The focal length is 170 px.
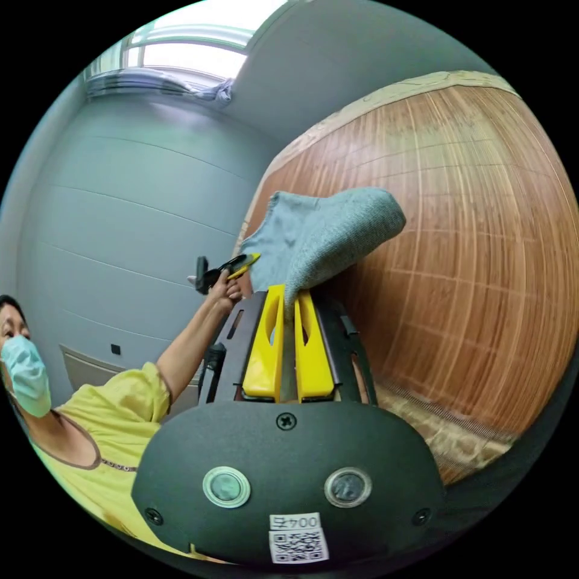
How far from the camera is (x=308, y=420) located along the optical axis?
0.044m

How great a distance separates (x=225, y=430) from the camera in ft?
0.132

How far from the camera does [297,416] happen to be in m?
0.045

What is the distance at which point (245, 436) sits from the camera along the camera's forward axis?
0.039 metres

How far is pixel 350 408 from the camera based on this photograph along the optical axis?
4.7cm

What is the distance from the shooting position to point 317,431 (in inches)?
1.62
